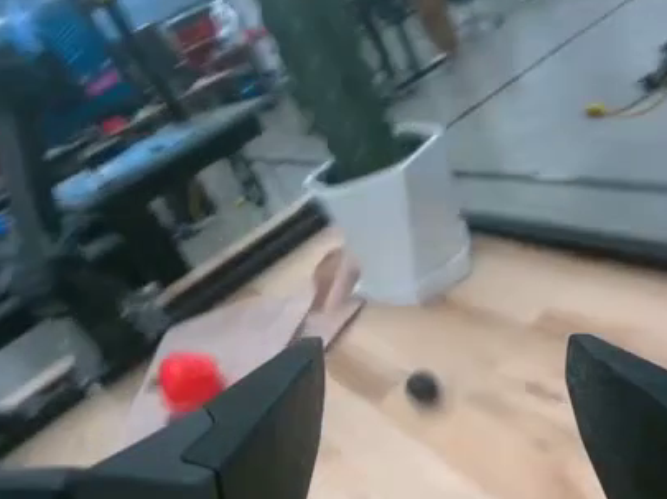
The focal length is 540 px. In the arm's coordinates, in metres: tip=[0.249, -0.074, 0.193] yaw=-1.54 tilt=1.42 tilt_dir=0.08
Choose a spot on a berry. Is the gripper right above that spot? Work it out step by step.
Berry: pixel (424, 387)
Where the gripper would land: below the image
Gap right in the image ~ -0.064 m
Gap up in the image ~ 0.224 m
Image right, in the arm's axes = (cos(yaw), sin(yaw)) = (cos(-1.54), sin(-1.54)) = (0.031, -1.000)
Image up, in the arm's axes = (-sin(yaw), cos(yaw)) = (1.000, 0.031)
Move = gap right * image right + gap up * image up = -0.064 * (0.031, -1.000) + 0.224 * (1.000, 0.031) = (0.222, 0.071) m
New position = tip + move = (0.249, -0.074) + (0.222, 0.071) = (0.471, -0.003) m
Length of the move = sqrt(0.222**2 + 0.071**2) = 0.233 m
Lined up (within 0.02 m)? 0.233 >= 0.02, so no
